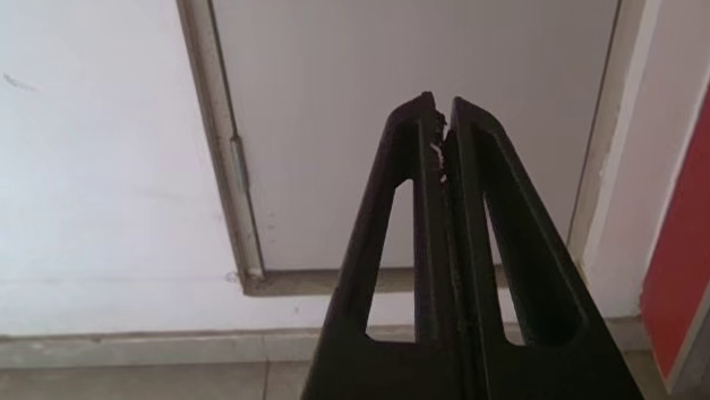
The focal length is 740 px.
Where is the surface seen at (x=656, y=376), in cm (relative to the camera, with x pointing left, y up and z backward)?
(-53.1, -30.9, -129.8)

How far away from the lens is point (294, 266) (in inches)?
47.64

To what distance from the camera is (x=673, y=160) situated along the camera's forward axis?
0.981 metres

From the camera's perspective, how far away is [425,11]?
0.874 metres

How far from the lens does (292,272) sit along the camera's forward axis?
1.222 meters

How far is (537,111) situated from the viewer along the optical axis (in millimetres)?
979

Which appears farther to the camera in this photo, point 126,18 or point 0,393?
point 0,393

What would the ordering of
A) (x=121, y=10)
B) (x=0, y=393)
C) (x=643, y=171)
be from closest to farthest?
(x=121, y=10)
(x=643, y=171)
(x=0, y=393)

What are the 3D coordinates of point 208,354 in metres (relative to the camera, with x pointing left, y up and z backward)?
(0.254, -0.265, -1.306)

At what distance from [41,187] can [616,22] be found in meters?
0.808

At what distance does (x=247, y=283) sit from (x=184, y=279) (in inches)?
3.97

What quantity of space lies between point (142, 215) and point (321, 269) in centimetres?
30.0

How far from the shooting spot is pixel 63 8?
0.843 metres

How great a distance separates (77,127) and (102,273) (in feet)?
0.992

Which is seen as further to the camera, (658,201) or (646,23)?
(658,201)

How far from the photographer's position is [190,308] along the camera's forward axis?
124.4 centimetres

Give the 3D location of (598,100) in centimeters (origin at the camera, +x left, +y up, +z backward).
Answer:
(-32.4, 13.4, -96.2)

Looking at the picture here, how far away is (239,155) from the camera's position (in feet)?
3.402

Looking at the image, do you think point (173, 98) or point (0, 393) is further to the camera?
point (0, 393)

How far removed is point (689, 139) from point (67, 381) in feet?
3.538

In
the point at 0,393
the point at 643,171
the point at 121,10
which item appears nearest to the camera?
the point at 121,10

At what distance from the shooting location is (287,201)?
110.2cm

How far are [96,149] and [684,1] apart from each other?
0.764 m
